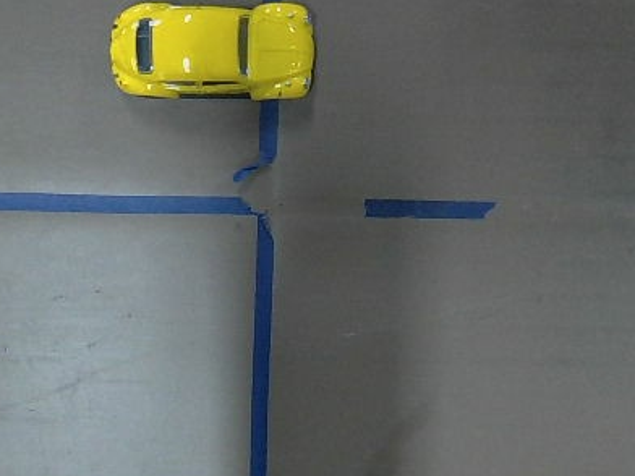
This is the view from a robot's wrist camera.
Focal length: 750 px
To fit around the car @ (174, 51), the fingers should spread 0.043 metres.
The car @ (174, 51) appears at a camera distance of 0.375 metres.
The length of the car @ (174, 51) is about 0.106 metres.
